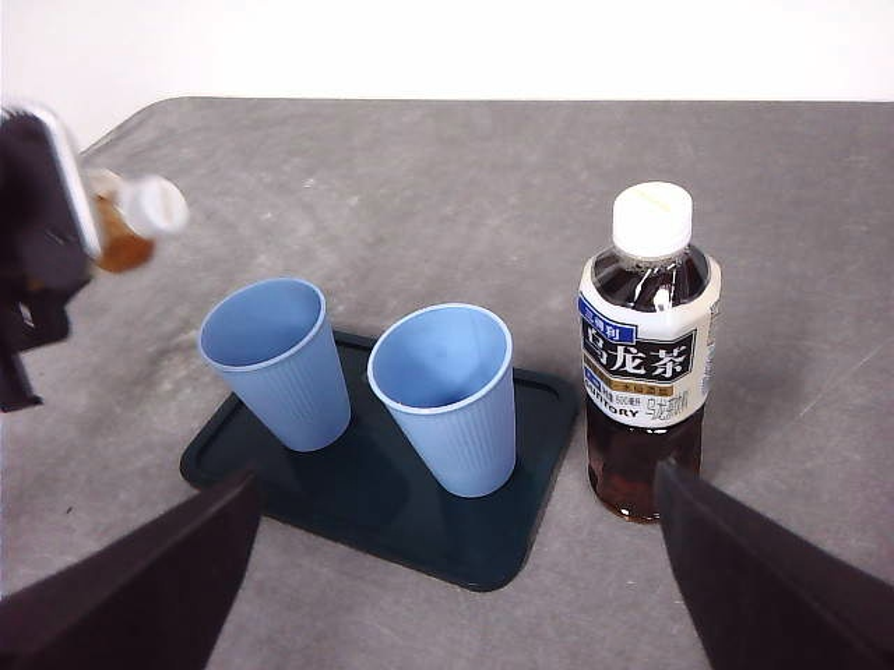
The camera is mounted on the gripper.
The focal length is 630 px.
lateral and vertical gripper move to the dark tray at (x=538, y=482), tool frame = right 5.1 cm, down 16.2 cm
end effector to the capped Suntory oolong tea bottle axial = 14.6 cm
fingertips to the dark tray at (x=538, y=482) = 29.0 cm
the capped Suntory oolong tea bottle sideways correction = right 8.1 cm
